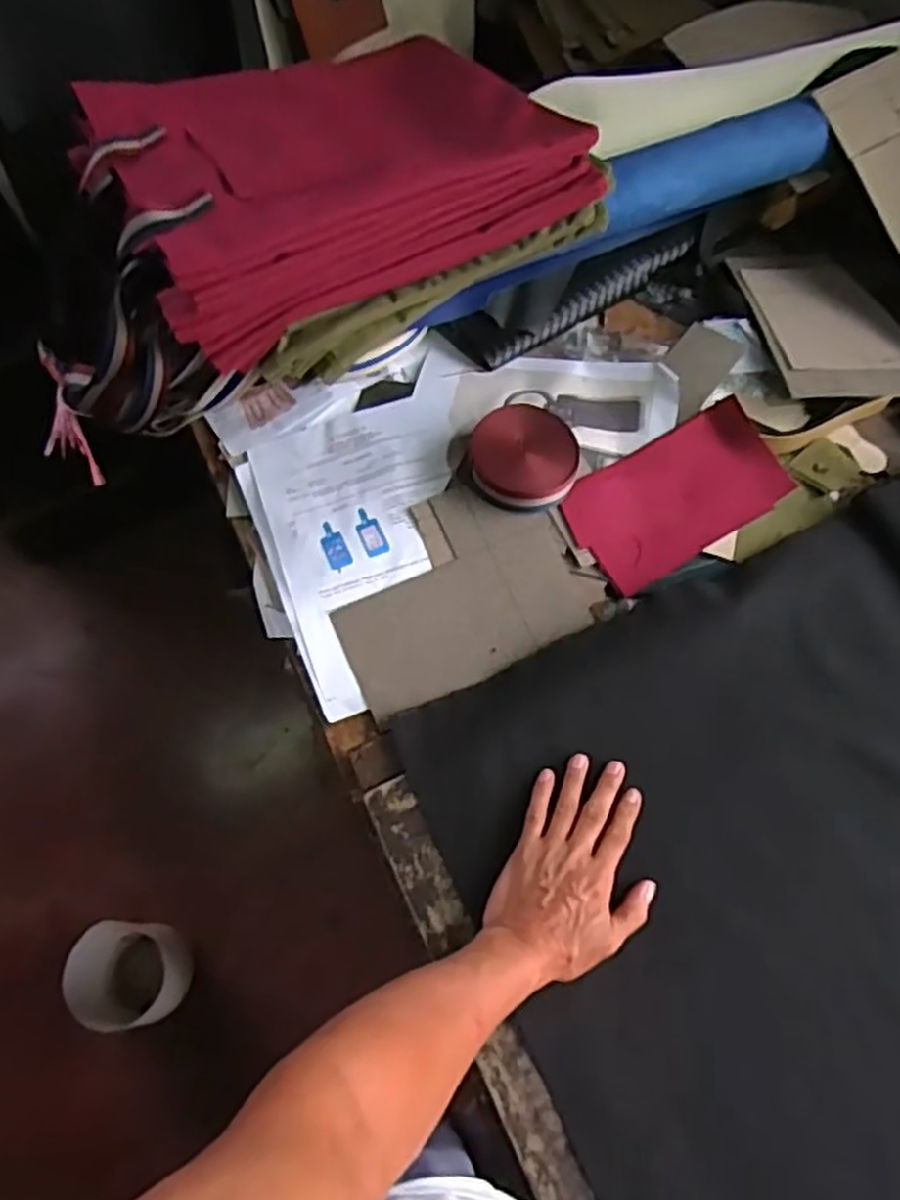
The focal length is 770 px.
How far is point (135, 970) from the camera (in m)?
1.14
